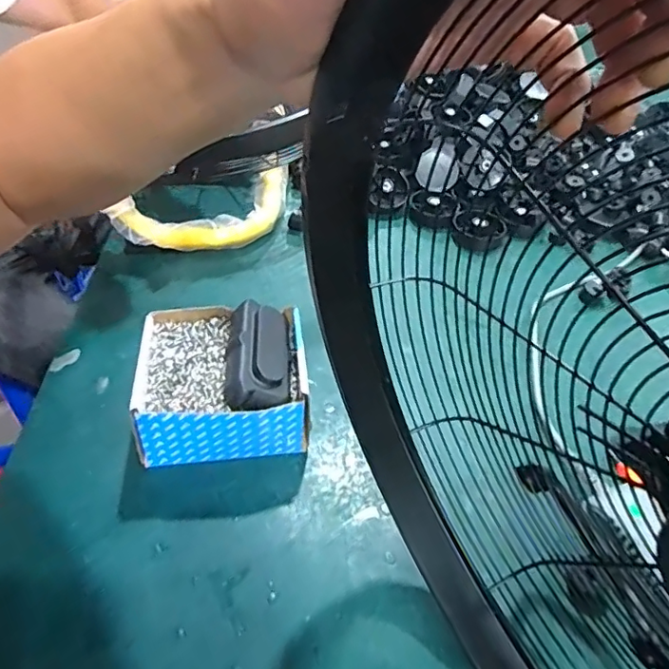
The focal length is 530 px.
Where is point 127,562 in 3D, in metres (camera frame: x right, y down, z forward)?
(-0.144, 0.154, 0.397)

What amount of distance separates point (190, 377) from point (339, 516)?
16.0cm

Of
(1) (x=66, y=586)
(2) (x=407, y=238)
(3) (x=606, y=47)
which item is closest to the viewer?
(3) (x=606, y=47)

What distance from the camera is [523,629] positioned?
0.388 meters

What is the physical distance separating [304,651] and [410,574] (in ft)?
0.282

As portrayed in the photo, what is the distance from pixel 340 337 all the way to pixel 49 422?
11.42 inches

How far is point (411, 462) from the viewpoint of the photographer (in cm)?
37.4

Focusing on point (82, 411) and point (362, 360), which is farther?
point (82, 411)

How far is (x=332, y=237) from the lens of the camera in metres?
0.277

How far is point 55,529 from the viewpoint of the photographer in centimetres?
40.9

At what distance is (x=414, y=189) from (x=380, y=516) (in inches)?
10.66

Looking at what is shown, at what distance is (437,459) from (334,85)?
0.264 meters

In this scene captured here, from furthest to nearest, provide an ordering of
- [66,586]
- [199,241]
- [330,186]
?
1. [199,241]
2. [66,586]
3. [330,186]

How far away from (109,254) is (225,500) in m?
0.349

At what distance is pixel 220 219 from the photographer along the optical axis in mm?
627

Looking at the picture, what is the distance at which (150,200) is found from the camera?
686 millimetres

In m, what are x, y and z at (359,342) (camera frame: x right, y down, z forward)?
(0.016, 0.003, 0.341)

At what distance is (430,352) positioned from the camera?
1.101ft

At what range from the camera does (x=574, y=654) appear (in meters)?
0.373

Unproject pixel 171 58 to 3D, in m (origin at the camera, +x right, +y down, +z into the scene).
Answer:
(-0.063, -0.106, 0.192)

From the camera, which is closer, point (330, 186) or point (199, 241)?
point (330, 186)

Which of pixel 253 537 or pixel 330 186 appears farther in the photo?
pixel 253 537

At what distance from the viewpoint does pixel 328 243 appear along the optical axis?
0.280 meters
